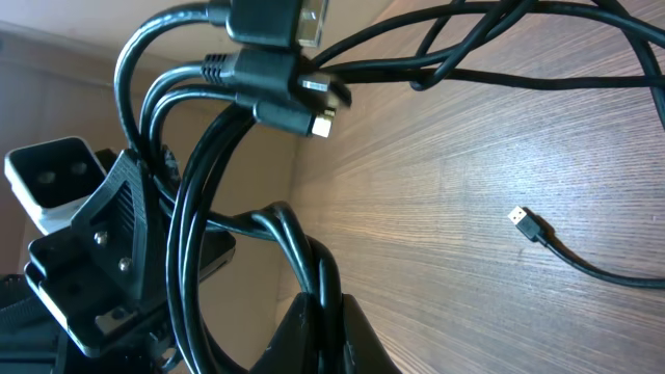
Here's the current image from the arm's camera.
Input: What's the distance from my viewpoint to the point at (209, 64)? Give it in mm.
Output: 105
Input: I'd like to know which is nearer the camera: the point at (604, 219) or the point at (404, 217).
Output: point at (604, 219)
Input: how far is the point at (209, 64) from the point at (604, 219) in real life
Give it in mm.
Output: 257
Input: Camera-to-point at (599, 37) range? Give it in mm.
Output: 241
